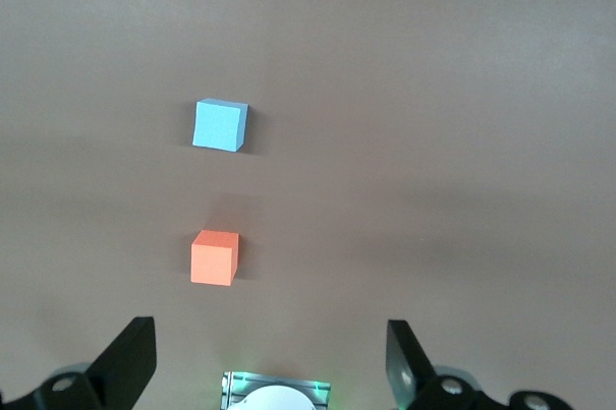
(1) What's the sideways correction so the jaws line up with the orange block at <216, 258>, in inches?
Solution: To line the gripper up with the orange block at <216, 258>, it needs to move 4.4 inches to the left.
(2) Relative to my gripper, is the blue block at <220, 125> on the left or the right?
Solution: With respect to the fingers, the blue block at <220, 125> is located on the left.
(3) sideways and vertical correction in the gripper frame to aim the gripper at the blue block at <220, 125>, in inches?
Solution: In gripper coordinates, pointing the fingers straight at the blue block at <220, 125> calls for a shift of 3.6 inches to the left and 3.8 inches up.
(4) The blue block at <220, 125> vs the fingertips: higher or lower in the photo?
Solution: The blue block at <220, 125> is higher in the photo.
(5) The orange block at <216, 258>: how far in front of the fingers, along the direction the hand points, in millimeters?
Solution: Looking down the gripper's axis, the fingertips are behind the orange block at <216, 258> by 412 millimeters.
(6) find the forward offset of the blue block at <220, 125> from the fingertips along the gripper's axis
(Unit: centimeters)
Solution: The forward offset of the blue block at <220, 125> from the gripper's fingertips along the gripper's axis is 37.4 centimeters.
